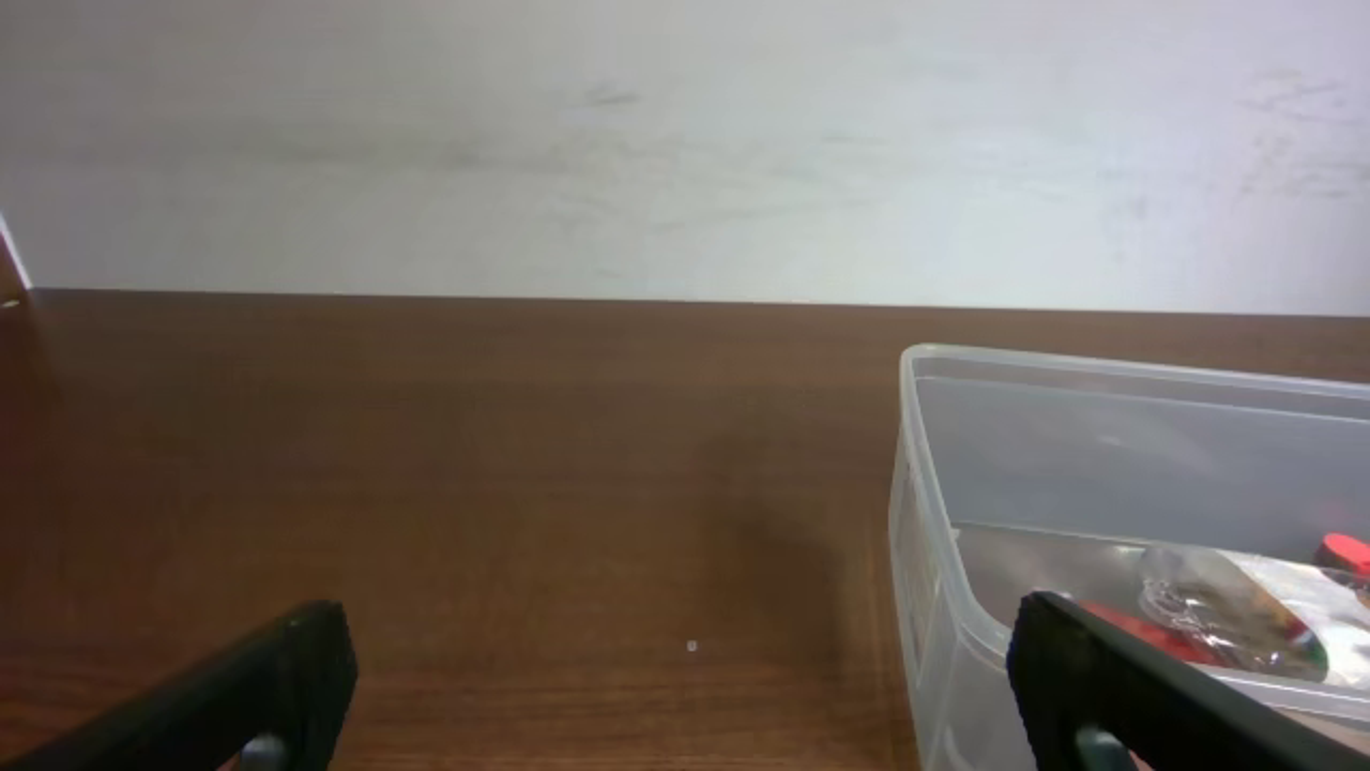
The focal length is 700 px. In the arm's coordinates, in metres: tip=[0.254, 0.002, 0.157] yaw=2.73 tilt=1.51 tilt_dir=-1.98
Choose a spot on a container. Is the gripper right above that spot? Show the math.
Container: pixel (1077, 459)
Going straight down, the gripper lands: below the picture
Offset right in the picture ≈ 0.200 m
Offset up in the picture ≈ 0.217 m
Picture right, in the arm's axes = (cos(yaw), sin(yaw)) = (cos(2.73), sin(2.73)) = (-0.916, 0.400)
Picture up, in the arm's axes = (-sin(yaw), cos(yaw)) = (-0.400, -0.916)
Move = offset right · picture right + offset up · picture up = 0.200 · (-0.916, 0.400) + 0.217 · (-0.400, -0.916) = (-0.270, -0.119) m
Goal = tip + move = (0.254, 0.002) + (-0.270, -0.119) = (-0.016, -0.117) m
Length of the move = √((-0.270)² + (-0.119)²) = 0.295 m
Lined up (within 0.02 m)? 0.295 ≥ 0.02, so no
